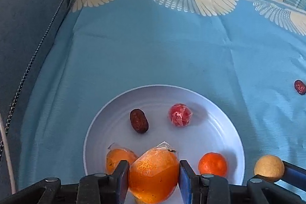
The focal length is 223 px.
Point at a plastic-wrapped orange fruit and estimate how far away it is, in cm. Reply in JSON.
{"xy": [153, 177], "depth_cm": 12.8}
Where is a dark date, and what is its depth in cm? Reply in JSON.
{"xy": [138, 120], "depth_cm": 28.7}
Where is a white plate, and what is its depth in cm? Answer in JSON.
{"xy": [209, 127], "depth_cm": 30.4}
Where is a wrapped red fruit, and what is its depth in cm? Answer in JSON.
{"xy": [180, 115], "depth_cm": 28.9}
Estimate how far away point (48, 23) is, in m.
0.35
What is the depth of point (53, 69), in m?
0.34
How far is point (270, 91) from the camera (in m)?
0.37
